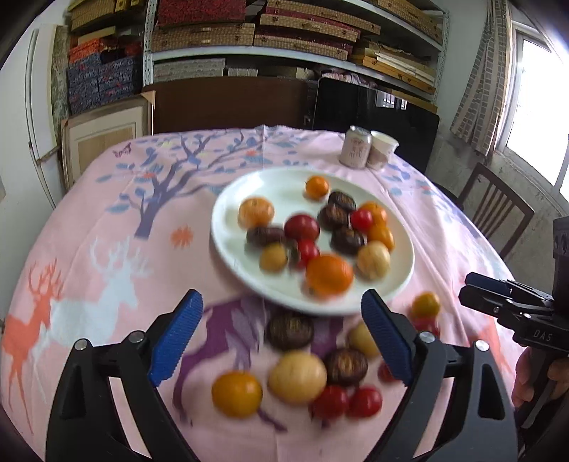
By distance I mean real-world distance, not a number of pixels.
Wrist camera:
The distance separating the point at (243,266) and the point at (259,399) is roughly 13.4 cm.
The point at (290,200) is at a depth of 32.8 cm.
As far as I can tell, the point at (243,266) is 22.5 cm from the camera.
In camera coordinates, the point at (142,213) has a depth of 27.9 cm.
